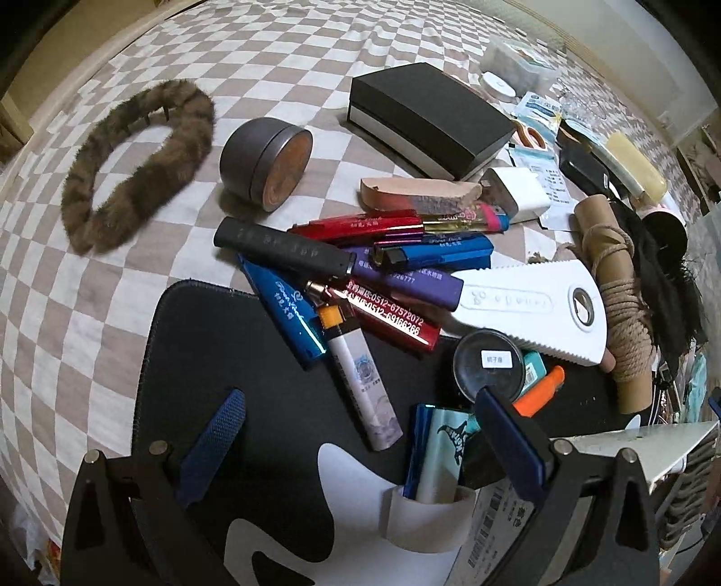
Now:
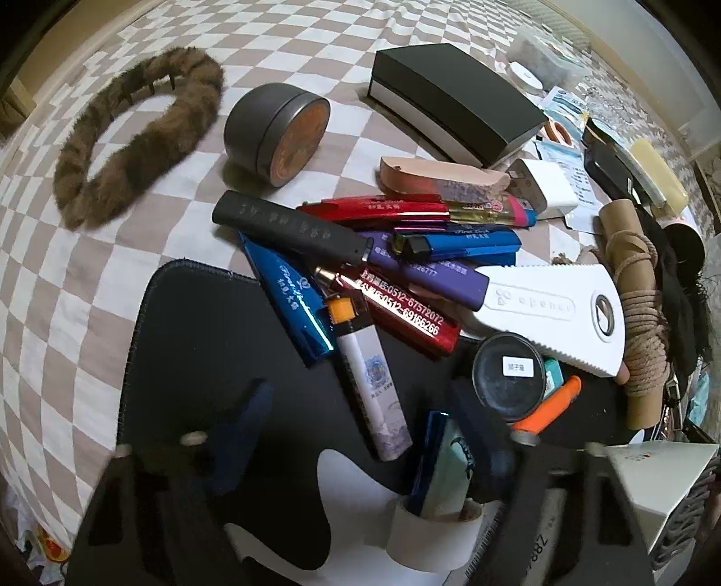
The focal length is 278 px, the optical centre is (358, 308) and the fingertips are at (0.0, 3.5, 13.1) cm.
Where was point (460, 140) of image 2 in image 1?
[433, 157]
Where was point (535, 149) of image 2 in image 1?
[508, 156]
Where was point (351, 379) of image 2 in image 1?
[342, 377]
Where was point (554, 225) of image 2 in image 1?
[529, 227]
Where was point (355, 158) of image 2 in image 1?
[338, 181]
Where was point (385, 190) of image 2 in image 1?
[365, 209]
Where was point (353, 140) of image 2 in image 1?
[335, 164]
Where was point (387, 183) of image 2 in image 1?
[367, 202]
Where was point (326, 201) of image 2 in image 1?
[313, 222]
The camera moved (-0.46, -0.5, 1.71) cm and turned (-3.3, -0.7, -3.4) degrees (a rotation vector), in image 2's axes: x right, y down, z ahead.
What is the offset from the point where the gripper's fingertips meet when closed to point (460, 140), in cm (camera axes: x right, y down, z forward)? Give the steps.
Same point in image 1: (433, 157)
Lens distortion: too large to triangulate
Estimated depth ≈ 14.8 cm
Right of the camera ≈ 6.7 cm
Down from the camera ≈ -11.0 cm
From the fingertips = (right, down, depth) − fingertips = (6.7, -11.0, 14.8) − (0.0, 3.5, 13.1) = (6.7, -14.5, 1.7) cm
Between the fingers? no
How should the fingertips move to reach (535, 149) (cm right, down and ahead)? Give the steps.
Same point in image 1: (508, 156)
Lens distortion: too large to triangulate
Estimated depth ≈ 18.6 cm
Right of the camera ≈ 16.5 cm
Down from the camera ≈ -14.8 cm
From the fingertips = (right, down, depth) − fingertips = (16.5, -14.8, 18.6) − (0.0, 3.5, 13.1) = (16.5, -18.3, 5.5) cm
Between the fingers? no
